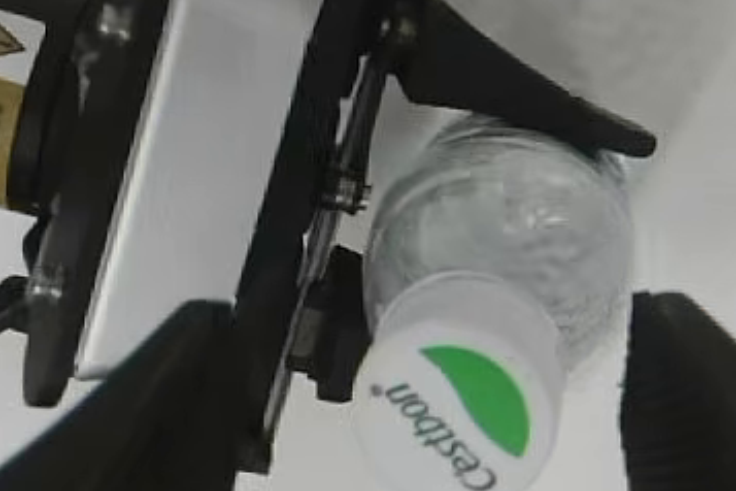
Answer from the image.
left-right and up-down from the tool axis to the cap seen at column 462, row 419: 1 centimetre to the right, 3 centimetres down.
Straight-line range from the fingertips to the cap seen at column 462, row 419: 4 centimetres.
